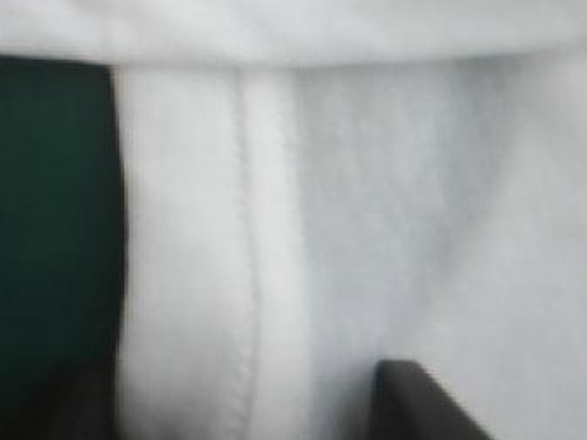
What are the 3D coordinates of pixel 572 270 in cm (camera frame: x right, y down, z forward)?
(3.6, 0.7, 11.6)

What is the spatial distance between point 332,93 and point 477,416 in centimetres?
4.6

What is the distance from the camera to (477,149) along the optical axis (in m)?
0.115

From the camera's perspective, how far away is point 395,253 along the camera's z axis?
11.3cm

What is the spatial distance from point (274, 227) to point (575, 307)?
0.134 feet

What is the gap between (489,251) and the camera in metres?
0.114

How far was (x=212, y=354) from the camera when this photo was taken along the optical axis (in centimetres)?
10.8

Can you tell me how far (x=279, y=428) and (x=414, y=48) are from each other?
0.076 m

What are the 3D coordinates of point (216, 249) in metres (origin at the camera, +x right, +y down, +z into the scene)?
(-0.010, 0.004, 0.109)

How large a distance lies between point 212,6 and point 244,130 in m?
0.045

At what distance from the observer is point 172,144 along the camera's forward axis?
0.362ft

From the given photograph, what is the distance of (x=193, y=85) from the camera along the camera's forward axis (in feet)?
0.363

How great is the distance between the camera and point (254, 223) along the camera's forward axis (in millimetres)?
109

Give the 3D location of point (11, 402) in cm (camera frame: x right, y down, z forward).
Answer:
(-3.7, 2.4, 11.2)

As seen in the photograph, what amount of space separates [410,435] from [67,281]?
0.156 feet

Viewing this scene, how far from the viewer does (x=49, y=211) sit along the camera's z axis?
11.1 centimetres

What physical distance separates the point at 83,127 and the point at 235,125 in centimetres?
2.0

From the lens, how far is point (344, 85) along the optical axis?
0.366 feet
